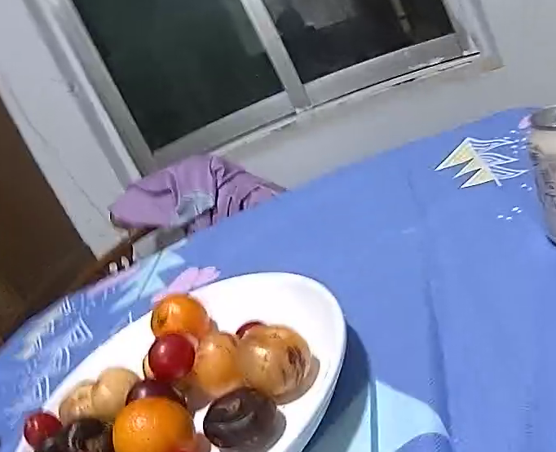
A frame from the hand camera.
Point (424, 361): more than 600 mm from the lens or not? no
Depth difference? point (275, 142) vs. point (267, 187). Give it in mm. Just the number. 294
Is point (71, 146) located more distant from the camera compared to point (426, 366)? yes
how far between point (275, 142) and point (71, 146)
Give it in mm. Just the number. 641
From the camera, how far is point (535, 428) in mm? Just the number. 192
